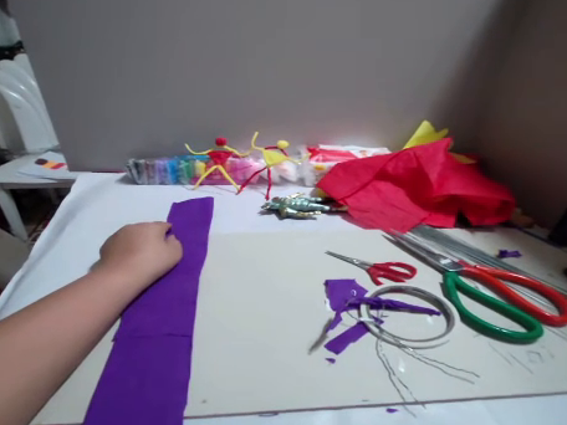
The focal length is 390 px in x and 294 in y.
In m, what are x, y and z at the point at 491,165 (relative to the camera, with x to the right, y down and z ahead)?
(0.374, -0.114, 0.712)

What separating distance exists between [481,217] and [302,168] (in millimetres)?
312

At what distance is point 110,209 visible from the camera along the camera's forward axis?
0.589 m

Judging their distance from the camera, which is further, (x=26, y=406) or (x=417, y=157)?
(x=417, y=157)

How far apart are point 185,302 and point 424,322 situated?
0.763 feet

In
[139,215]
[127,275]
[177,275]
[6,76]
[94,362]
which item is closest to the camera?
[94,362]

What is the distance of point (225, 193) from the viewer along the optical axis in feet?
2.168

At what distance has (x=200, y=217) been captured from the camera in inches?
21.24

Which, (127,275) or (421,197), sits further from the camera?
(421,197)

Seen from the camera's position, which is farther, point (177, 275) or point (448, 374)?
point (177, 275)

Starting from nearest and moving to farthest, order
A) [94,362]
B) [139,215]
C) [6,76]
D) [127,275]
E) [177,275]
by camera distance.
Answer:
[94,362] → [127,275] → [177,275] → [139,215] → [6,76]

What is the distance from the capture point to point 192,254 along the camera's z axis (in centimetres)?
45.6

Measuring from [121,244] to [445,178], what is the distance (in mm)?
478

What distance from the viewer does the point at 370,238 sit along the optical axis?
1.681 feet

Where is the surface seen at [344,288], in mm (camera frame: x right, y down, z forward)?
(64, 107, 412)

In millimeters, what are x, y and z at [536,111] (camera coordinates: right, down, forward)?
(425, -226, 664)

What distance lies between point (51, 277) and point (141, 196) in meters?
0.246

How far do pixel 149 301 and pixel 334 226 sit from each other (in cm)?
28.1

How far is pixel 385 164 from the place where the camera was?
62.3 centimetres

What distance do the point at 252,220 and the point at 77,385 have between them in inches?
13.19

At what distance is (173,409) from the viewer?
28.1cm

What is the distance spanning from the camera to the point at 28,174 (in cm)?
144.9

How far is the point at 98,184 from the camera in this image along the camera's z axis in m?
0.682
